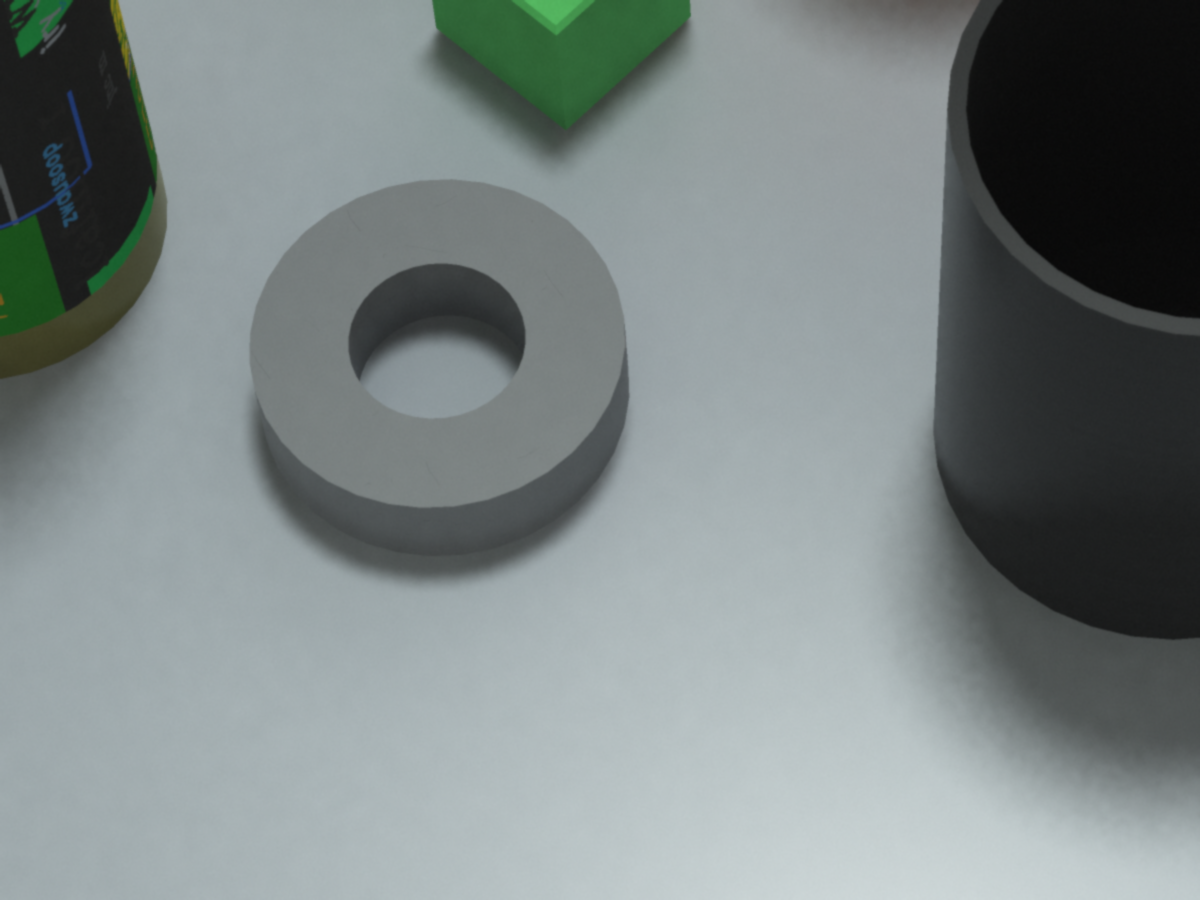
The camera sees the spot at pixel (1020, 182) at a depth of 773 mm.
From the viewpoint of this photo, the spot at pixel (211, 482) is 799 mm away.
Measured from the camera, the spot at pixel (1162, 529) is 738 mm away.
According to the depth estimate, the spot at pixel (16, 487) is 800 mm from the camera.
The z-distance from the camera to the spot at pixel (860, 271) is 813 mm.
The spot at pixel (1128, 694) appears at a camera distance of 770 mm.
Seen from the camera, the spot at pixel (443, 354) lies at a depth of 809 mm.
